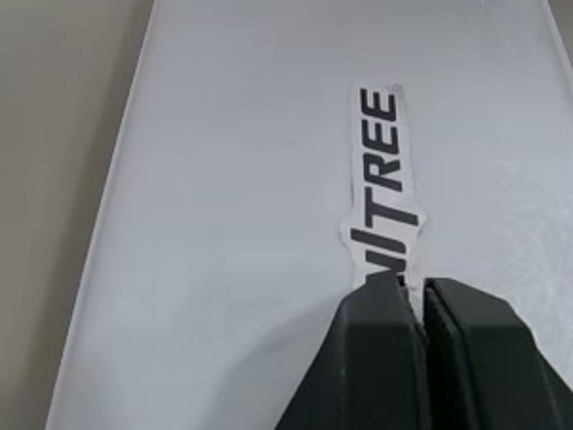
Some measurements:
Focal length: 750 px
How far into the scene is the point at (273, 29), counting from the camera, in millimeters?
Answer: It's roughly 148 mm from the lens.
How far into the scene is the point at (501, 231), counting from the camera, in millimeters?
Answer: It's roughly 115 mm from the lens.
How far into the scene is the point at (290, 267), counting from the camera, in millimeters?
Answer: It's roughly 109 mm from the lens.
How far into the scene is the point at (395, 86), counting from the camera, in millimeters?
Answer: It's roughly 137 mm from the lens.
How far into the scene is the point at (465, 174), counting from the camera, in millimeters?
Answer: It's roughly 123 mm from the lens.
